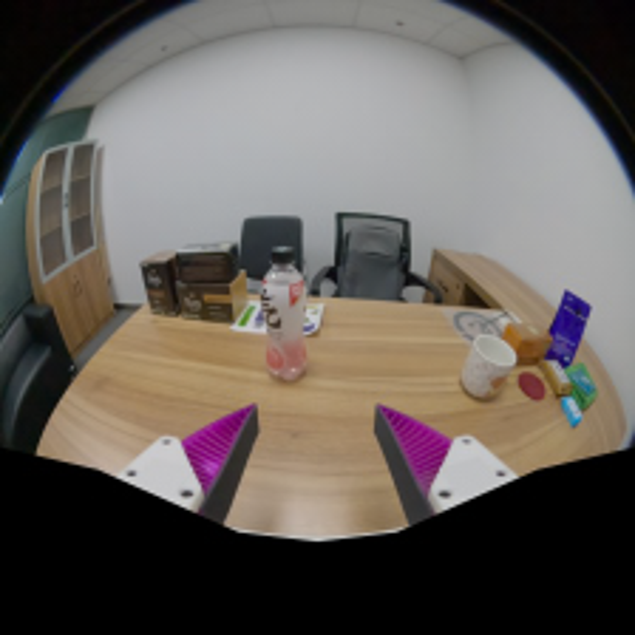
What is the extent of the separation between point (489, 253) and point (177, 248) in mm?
2299

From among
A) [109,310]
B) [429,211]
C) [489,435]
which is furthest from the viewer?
[109,310]

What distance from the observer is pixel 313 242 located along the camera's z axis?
5.544 feet

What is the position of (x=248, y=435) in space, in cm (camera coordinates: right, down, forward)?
(-4.0, 6.8, 12.7)

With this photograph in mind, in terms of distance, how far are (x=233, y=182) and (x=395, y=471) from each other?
5.922ft

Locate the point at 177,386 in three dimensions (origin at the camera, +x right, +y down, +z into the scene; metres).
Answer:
(-0.239, 0.119, 0.361)

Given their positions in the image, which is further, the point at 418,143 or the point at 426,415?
the point at 418,143

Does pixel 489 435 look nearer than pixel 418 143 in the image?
Yes

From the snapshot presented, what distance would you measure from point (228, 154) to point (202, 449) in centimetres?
181.8

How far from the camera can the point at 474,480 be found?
6.2 centimetres

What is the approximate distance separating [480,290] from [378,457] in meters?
0.841

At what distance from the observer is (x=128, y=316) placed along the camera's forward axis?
191.1cm

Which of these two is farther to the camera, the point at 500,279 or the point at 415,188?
the point at 415,188

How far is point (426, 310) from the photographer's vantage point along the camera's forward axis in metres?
0.633

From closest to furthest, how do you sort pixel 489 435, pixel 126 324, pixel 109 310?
pixel 489 435 < pixel 126 324 < pixel 109 310

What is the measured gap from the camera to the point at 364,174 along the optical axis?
1435 millimetres

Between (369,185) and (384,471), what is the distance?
1.643m

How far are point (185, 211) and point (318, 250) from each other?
106.8 centimetres

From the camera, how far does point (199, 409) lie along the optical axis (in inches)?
12.88

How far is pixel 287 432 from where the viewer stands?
0.311 meters

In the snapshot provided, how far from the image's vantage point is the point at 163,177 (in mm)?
1392

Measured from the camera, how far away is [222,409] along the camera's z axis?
0.334 metres

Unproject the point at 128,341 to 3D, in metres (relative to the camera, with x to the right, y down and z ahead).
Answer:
(-0.441, 0.058, 0.451)
